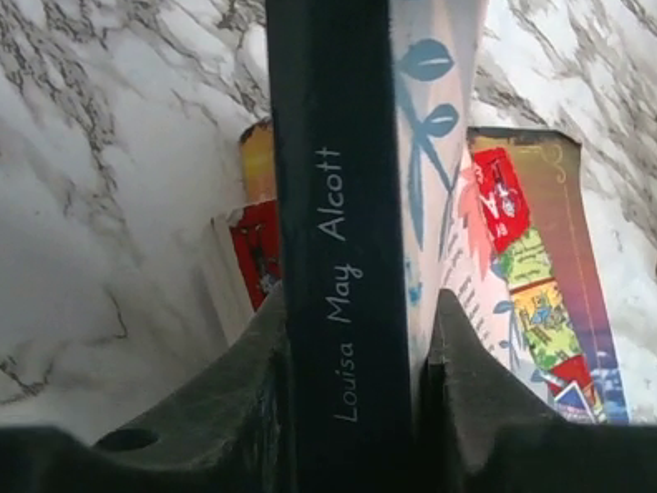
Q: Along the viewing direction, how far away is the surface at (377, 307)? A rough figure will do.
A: Roughly 10 cm from the viewpoint.
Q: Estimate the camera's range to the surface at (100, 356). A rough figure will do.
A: Close to 23 cm.
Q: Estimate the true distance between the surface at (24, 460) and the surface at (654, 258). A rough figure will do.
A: About 41 cm, straight-line.
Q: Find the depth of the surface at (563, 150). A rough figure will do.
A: Roughly 31 cm from the viewpoint.
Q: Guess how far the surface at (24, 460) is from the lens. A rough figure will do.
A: 4 cm from the camera.
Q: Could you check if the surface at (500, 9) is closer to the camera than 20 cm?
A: no
